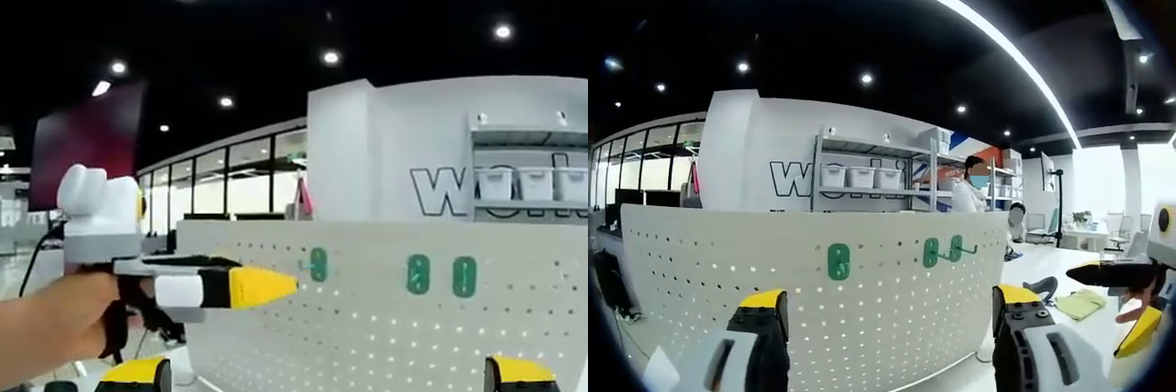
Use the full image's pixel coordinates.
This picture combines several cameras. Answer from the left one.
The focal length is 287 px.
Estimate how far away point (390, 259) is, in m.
0.32
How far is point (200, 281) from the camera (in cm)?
17.3
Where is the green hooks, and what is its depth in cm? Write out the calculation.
Location: (417, 273)
Edges: (417, 254), (417, 294)
Size in the image = 294 − 254 = 40 px
Actual size ≈ 4.4 cm
Depth = focal length × actual size ÷ size in the image = 287 × 4.4 ÷ 40 = 31.6 cm
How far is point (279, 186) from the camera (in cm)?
411.6
